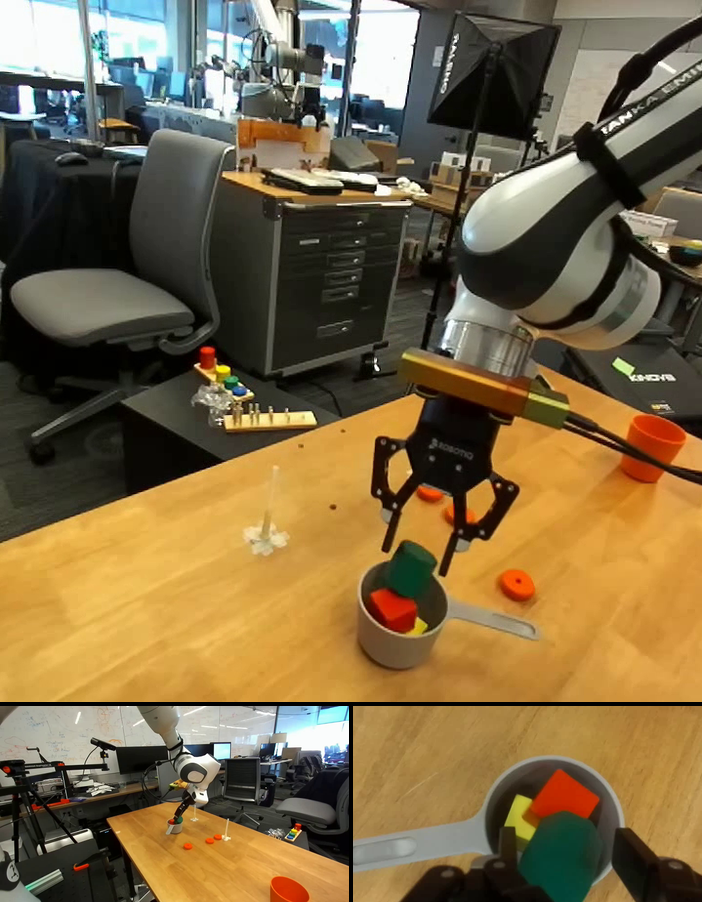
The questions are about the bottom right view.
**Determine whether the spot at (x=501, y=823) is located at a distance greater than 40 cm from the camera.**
no

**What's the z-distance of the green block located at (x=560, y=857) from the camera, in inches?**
The depth of the green block located at (x=560, y=857) is 6.3 in.

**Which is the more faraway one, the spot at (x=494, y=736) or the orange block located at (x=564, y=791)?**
Checking the spot at (x=494, y=736) against the orange block located at (x=564, y=791), the farther from the camera turns out to be the spot at (x=494, y=736).

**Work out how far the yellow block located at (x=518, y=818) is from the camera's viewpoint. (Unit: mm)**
From the lens, the yellow block located at (x=518, y=818) is about 206 mm away.

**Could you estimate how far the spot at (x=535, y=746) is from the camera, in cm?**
The distance between the lens and the spot at (x=535, y=746) is 27.7 cm.

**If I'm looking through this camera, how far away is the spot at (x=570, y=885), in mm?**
The range from the camera to the spot at (x=570, y=885) is 158 mm.

